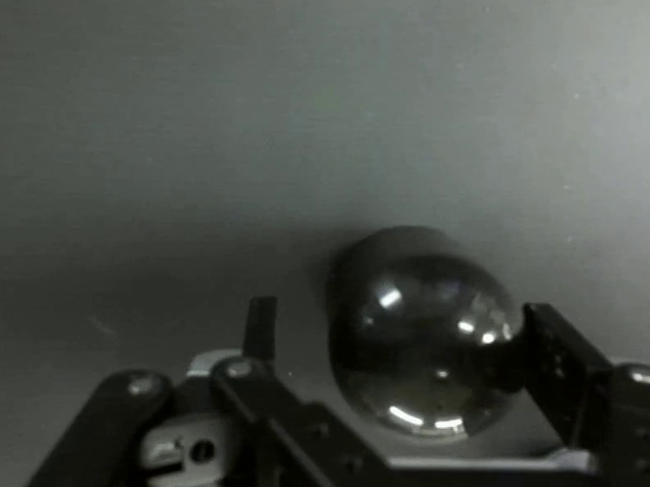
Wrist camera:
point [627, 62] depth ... 176 millimetres
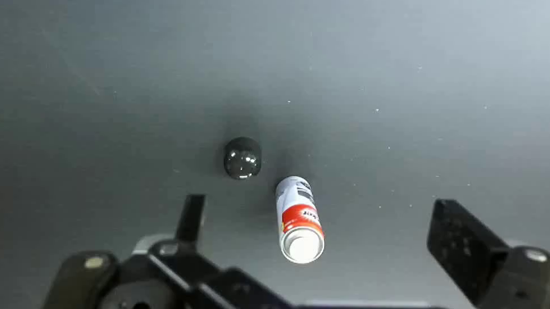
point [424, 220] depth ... 653 millimetres
